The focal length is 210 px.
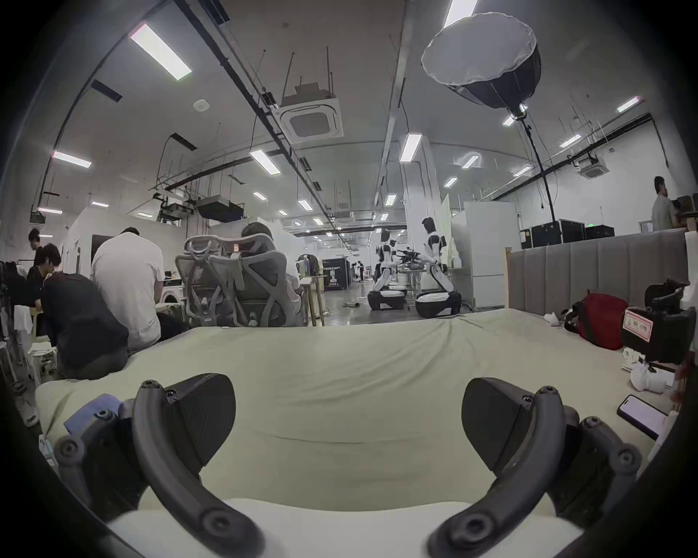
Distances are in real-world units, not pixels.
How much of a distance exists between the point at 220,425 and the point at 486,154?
8.733 metres

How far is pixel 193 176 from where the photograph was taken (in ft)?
13.601

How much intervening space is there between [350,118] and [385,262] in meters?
4.129

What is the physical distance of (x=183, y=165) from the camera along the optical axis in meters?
4.969

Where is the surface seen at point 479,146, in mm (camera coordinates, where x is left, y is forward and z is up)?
(-4500, 5291, 4636)

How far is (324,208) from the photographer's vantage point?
7.978m

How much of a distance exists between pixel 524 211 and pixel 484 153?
8.372 feet

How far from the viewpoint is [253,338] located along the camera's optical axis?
886 mm

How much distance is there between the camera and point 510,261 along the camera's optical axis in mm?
985

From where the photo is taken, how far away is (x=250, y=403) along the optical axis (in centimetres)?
38.4

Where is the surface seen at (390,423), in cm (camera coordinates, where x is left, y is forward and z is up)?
(-7.4, 31.4, -26.2)

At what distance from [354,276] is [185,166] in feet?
24.757

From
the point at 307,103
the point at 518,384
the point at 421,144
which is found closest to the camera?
the point at 518,384

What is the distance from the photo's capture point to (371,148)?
5.903m

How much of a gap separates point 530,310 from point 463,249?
265.7 cm

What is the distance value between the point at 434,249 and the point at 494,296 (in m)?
1.274

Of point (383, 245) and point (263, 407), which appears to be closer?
point (263, 407)

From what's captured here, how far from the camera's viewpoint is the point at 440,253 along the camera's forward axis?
2895mm

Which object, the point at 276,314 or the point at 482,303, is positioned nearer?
the point at 276,314

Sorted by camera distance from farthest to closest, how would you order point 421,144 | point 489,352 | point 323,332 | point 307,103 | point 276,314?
1. point 421,144
2. point 307,103
3. point 276,314
4. point 323,332
5. point 489,352

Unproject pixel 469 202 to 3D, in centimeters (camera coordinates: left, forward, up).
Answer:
(-189.7, 279.7, 123.1)

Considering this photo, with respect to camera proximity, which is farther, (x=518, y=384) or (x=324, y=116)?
(x=324, y=116)

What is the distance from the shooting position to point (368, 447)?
258 millimetres
